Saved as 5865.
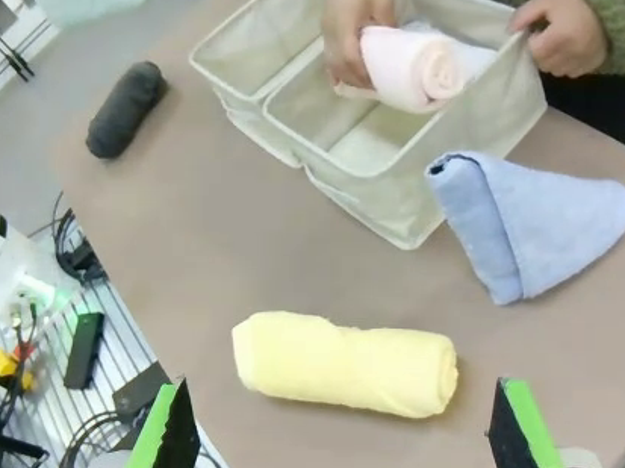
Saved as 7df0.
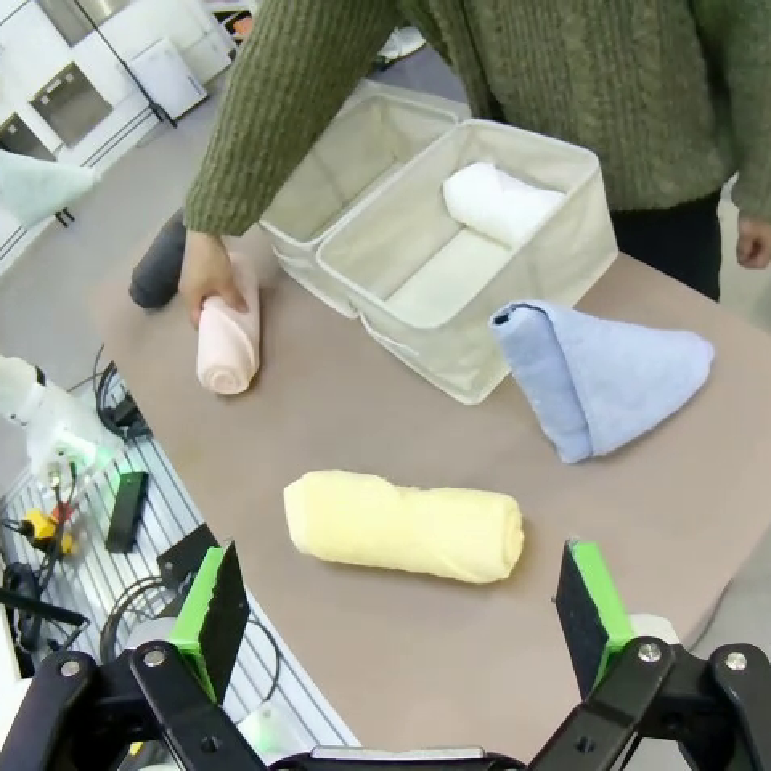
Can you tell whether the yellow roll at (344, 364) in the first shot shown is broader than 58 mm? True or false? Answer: true
